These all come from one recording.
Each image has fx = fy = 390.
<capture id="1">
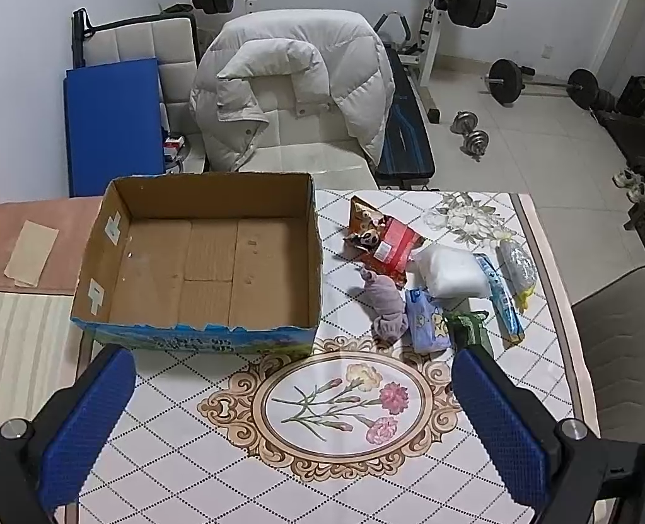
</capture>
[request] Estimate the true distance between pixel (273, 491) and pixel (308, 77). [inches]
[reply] roughly 37.9in
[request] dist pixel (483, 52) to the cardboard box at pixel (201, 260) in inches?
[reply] roughly 95.0in
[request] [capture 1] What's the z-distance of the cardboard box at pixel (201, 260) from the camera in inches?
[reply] roughly 23.7in
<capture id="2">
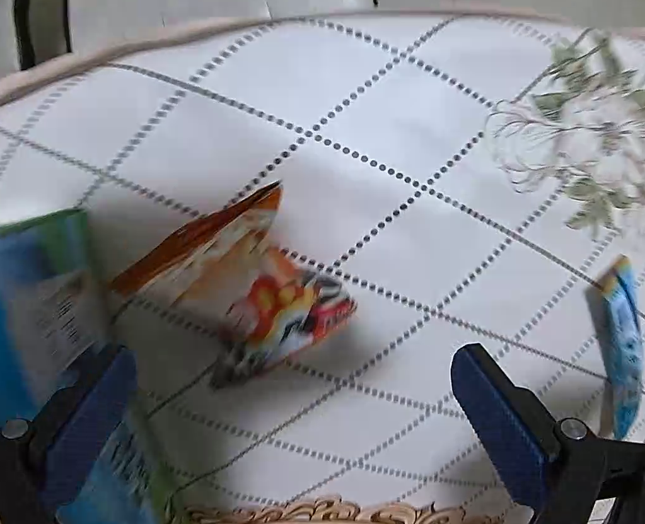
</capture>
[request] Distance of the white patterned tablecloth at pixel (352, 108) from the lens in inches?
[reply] roughly 6.7in
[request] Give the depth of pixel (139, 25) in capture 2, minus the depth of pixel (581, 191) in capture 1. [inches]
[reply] -54.4in
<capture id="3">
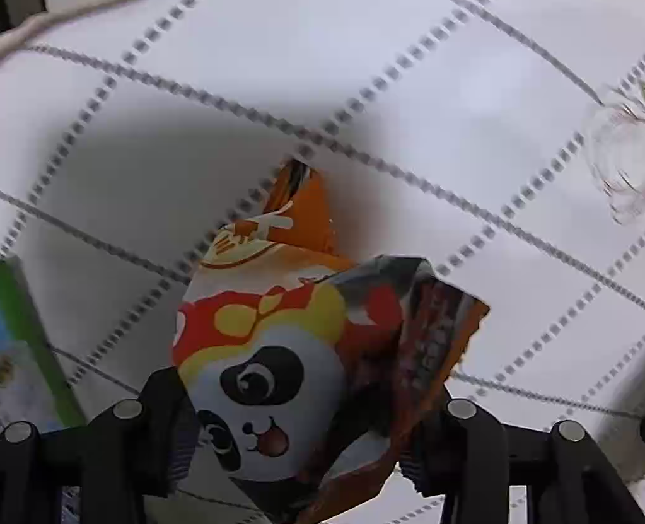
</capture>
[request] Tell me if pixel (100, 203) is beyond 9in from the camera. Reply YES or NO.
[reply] NO
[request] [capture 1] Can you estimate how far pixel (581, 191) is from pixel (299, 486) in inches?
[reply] roughly 82.2in
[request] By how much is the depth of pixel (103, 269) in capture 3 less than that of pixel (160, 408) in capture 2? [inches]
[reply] 3.5in
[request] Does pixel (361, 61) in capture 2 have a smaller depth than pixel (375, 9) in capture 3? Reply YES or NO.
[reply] NO
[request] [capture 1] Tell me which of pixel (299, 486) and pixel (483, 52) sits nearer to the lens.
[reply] pixel (299, 486)
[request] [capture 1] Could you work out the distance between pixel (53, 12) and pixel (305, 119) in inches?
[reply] roughly 32.6in
